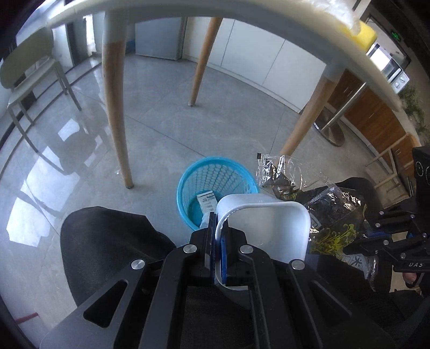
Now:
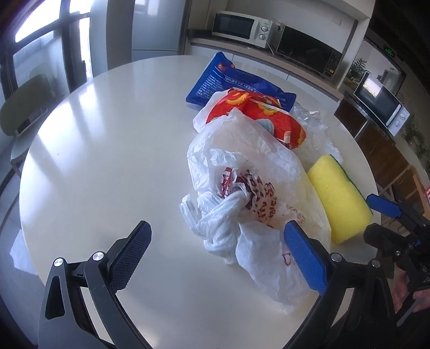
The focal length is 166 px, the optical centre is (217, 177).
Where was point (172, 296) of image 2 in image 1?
out of view
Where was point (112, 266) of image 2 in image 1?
on the gripper
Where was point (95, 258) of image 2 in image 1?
on the gripper
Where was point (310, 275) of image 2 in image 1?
on the gripper
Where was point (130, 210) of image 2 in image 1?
out of view
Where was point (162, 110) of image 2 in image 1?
out of view
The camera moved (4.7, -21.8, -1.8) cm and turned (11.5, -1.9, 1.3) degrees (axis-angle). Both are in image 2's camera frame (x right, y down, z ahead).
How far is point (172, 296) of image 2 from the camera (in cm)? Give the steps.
In image 1: out of view, so can't triangulate
Depth by eye ≈ 9.9 cm
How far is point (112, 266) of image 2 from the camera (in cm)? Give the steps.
In image 1: it moves with the camera, so can't triangulate
Depth by eye ≈ 5.7 cm
